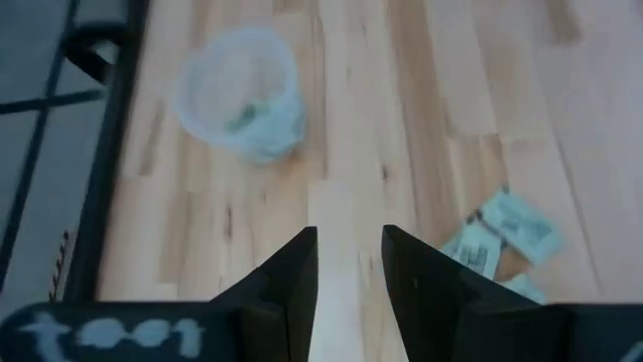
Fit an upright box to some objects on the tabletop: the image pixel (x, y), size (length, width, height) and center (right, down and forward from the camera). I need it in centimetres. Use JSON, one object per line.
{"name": "clear plastic cup", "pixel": [240, 94], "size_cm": [10.2, 8.5, 8.7], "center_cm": [-6.3, -6.8, 30.1]}

